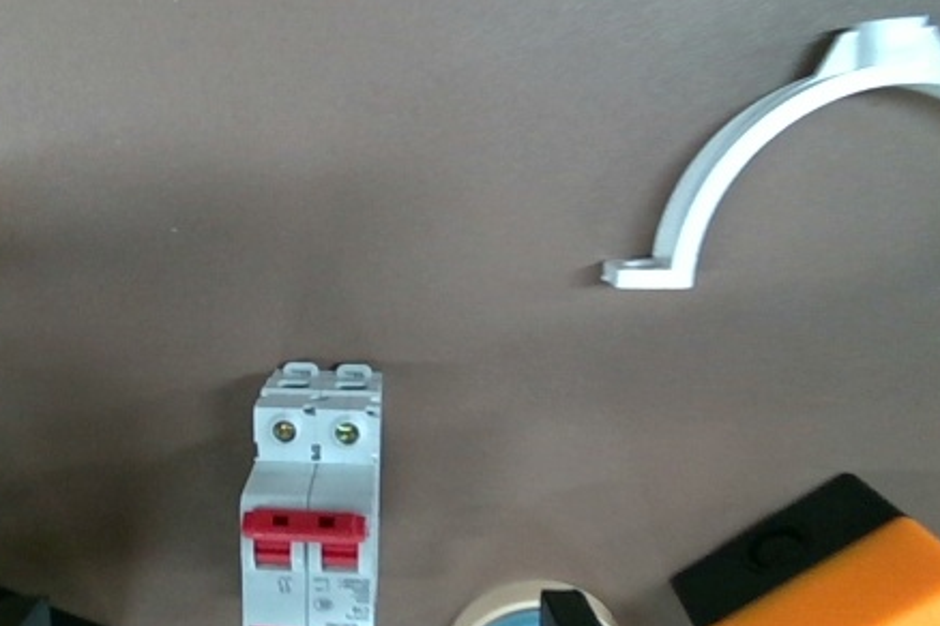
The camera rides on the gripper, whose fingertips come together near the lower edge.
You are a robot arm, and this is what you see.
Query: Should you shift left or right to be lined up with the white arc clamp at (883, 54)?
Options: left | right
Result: right
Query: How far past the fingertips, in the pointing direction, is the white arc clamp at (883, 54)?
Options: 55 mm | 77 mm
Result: 77 mm
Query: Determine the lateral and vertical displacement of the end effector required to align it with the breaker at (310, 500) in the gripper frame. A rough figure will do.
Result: right: 1 mm and up: 2 mm
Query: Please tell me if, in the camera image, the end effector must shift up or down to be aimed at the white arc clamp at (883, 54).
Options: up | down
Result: up
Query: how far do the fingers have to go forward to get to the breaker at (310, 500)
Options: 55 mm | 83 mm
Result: 55 mm
